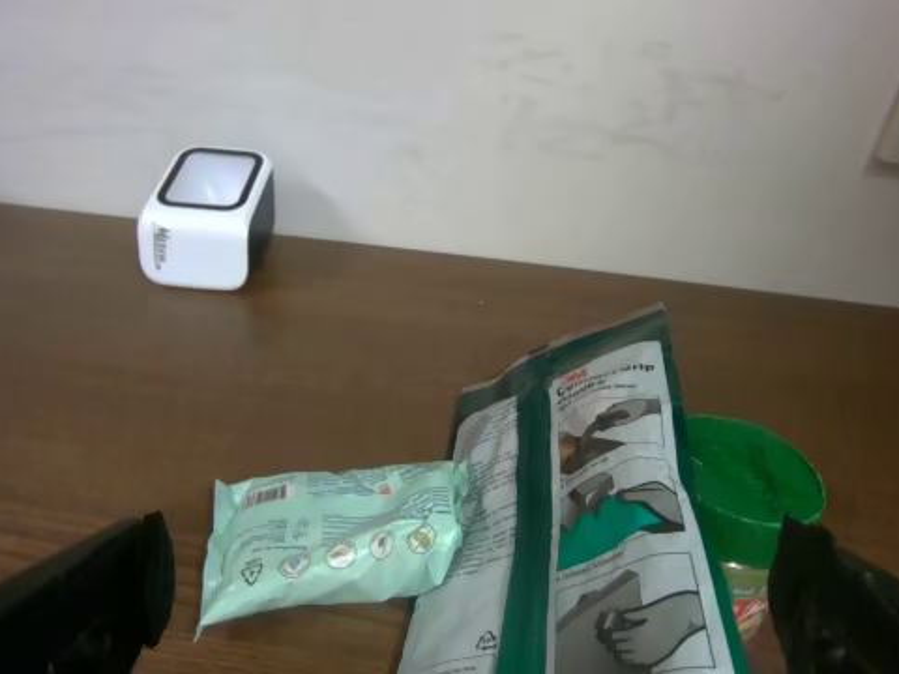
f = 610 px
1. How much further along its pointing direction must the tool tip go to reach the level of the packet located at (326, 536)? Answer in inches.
~5 in
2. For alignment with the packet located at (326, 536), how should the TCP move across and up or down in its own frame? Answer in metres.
left 0.06 m; down 0.12 m
